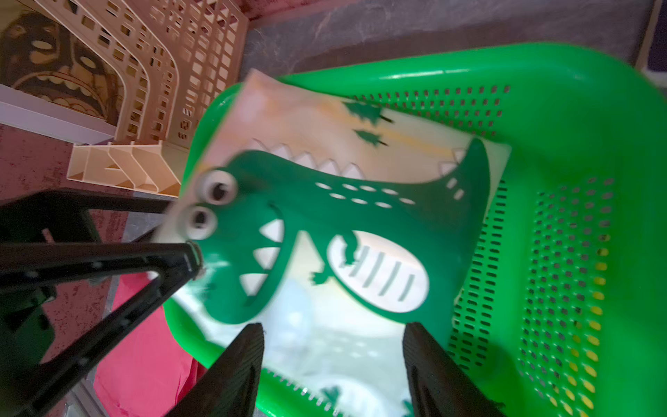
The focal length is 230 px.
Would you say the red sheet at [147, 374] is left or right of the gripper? Left, judging by the image.
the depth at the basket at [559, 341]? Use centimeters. The camera is 14.4 centimetres from the basket at [559, 341].
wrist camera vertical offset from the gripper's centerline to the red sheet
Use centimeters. Estimate: 27.6 centimetres down.
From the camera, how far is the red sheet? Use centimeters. Looks like 34.7 centimetres.
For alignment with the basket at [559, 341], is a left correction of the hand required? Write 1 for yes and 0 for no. 0
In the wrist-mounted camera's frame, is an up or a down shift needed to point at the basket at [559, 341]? Shift down.
